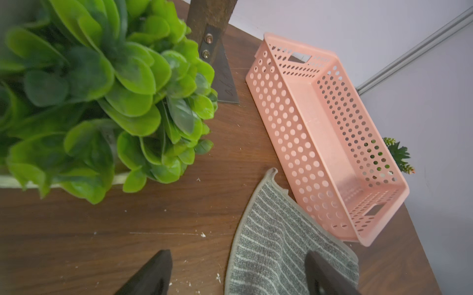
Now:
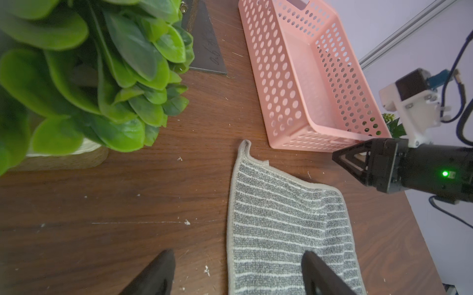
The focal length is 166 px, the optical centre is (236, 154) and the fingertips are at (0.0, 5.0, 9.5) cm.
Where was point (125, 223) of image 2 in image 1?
[154, 234]
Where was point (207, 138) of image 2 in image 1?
[221, 161]
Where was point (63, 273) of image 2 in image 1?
[108, 272]
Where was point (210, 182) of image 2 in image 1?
[222, 200]
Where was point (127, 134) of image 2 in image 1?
[169, 169]
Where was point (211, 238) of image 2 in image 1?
[223, 249]
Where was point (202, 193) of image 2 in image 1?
[216, 209]
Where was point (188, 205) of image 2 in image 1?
[204, 220]
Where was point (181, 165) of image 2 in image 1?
[199, 184]
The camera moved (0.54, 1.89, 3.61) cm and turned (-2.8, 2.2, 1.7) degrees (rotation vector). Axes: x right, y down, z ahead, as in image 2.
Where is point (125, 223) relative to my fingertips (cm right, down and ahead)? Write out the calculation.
Match in image 1: (154, 234)
Lens distortion: small
Corrected for the turn = (154, 234) rotated by (2.8, -2.2, -1.7) degrees = (150, 228)
Parallax in x = 150 - 125 = 25 px
Pixels from centre = 150 - 236 = -86 px
Depth = (focal length · move right - pixels from centre · move ahead) / parallax = (166 · 0.54 - (-86) · 3.61) / 25 = (89.64 - (-310.46)) / 25 = 400.1 / 25 = 16.0 cm
Right of the camera ≈ -10.8 cm
Down from the camera ≈ 6.3 cm
Offset = (right, down, depth) - fingertips = (-10.8, 6.3, 16.0) - (0.0, 5.0, 9.5) = (-10.8, 1.3, 6.5) cm
Between the fingers? no
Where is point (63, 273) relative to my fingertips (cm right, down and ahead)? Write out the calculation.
Match in image 1: (108, 272)
Lens distortion: small
Corrected for the turn = (108, 272) rotated by (2.8, -2.2, -1.7) degrees = (106, 267)
Parallax in x = 106 - 63 = 43 px
Pixels from centre = 106 - 236 = -130 px
Depth = (focal length · move right - pixels from centre · move ahead) / parallax = (166 · 0.54 - (-130) · 3.61) / 43 = (89.64 - (-469.3)) / 43 = 558.94 / 43 = 13.0 cm
Right of the camera ≈ -13.7 cm
Down from the camera ≈ 8.8 cm
Offset = (right, down, depth) - fingertips = (-13.7, 8.8, 13.0) - (0.0, 5.0, 9.5) = (-13.7, 3.8, 3.5) cm
Between the fingers? no
